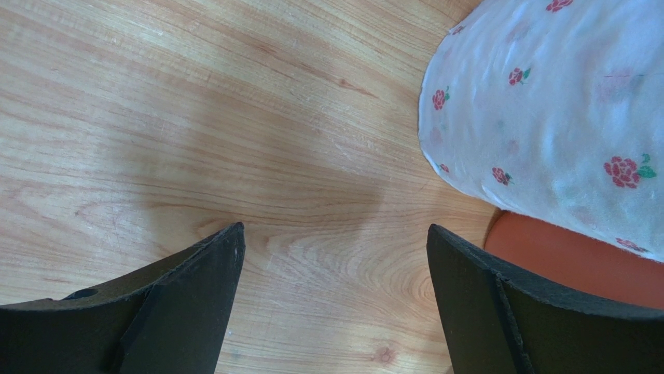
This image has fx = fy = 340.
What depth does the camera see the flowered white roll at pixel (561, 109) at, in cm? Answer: 10 cm
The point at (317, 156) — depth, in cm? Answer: 16 cm
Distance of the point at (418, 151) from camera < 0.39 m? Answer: Yes
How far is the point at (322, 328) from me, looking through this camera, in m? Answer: 0.18 m
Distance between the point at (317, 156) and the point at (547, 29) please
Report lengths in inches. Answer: 4 in
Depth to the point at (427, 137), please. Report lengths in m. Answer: 0.17 m
